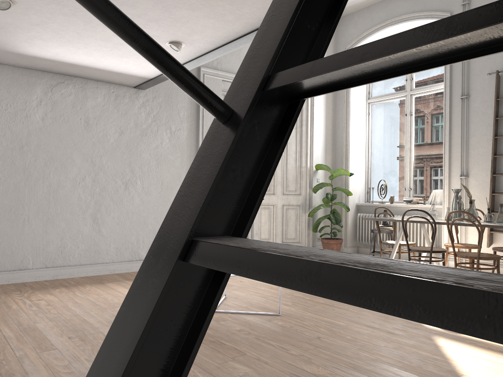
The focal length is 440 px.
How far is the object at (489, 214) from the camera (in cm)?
496.4
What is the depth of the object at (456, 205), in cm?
538.6
